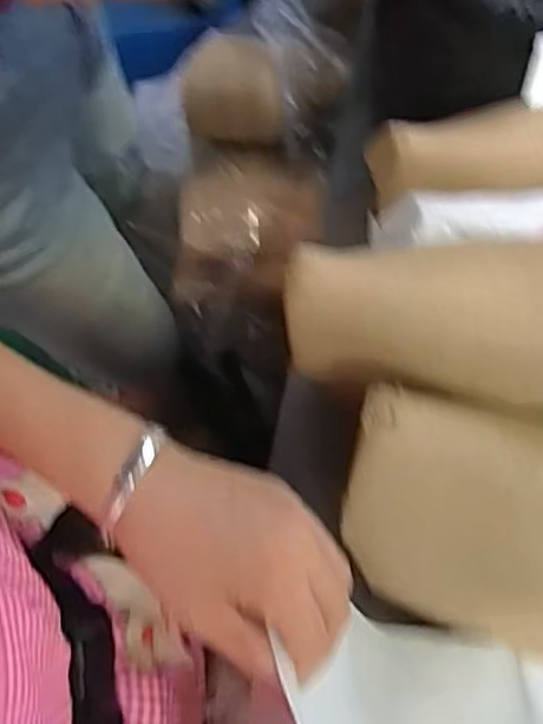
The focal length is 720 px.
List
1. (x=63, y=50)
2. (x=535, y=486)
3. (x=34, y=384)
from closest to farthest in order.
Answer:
(x=34, y=384), (x=535, y=486), (x=63, y=50)

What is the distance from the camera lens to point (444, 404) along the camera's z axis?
0.403 meters

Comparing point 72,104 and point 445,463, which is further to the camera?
point 72,104

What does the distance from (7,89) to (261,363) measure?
743mm

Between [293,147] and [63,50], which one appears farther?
[293,147]

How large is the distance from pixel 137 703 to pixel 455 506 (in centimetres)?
18.7

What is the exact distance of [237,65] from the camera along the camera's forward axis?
82.3 centimetres

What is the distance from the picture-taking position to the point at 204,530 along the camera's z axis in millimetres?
309

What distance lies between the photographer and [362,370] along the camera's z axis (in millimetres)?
420

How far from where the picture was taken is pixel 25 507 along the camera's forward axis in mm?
412

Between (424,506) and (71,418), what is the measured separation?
0.628 ft

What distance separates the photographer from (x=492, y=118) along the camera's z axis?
0.619m

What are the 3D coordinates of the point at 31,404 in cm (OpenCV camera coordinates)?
(-11.2, 1.9, 34.3)

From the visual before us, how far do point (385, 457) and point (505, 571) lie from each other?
9.2 centimetres

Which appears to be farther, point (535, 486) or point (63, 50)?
point (63, 50)

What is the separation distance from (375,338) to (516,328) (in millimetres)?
76

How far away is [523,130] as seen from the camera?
0.599 meters

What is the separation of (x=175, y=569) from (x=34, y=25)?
1.377 feet

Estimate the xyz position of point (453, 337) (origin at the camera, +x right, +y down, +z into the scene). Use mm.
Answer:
(100, -14, 387)

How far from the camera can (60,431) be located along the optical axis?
341 mm

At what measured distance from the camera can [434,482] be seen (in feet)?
1.286

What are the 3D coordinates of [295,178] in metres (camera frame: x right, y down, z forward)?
(0.029, -0.217, 0.840)

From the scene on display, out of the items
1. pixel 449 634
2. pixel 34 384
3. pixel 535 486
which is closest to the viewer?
pixel 34 384
